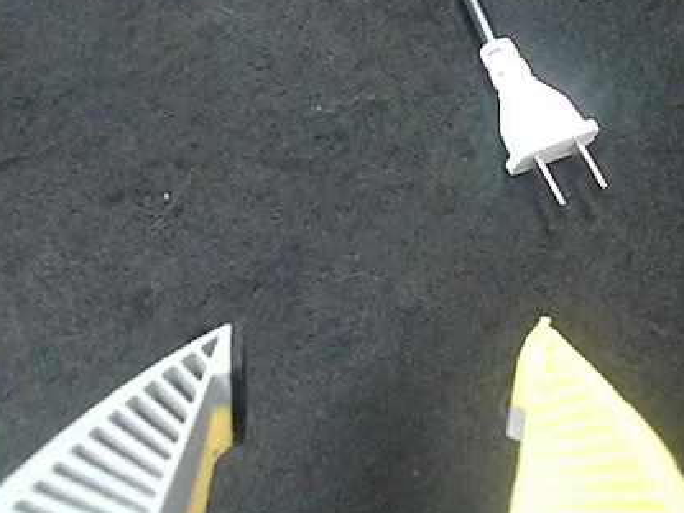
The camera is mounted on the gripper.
Prompt: In the actual world, the point at (73, 27) is how far from the point at (591, 219) in meters?
Response: 0.15 meters

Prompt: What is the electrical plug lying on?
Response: A dark, fuzzy surface

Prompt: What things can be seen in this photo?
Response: White two-pin plug with cord, two gripper fingers, dark fabric-like surface

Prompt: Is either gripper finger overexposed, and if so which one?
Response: Yes, the right one

Prompt: Tell me how far into the scene the point seen at (18, 94) sits, measured from the camera. Report lengths in meters.
Response: 0.20 meters

Prompt: Distance of the point at (73, 27) from the lens in meters?
Response: 0.21 meters

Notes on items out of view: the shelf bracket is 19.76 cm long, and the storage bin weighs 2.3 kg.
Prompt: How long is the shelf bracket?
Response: The shelf bracket is 19.76 cm long.

Prompt: Report the depth value at the point at (342, 51). Report lengths in meters.
Response: 0.22 meters

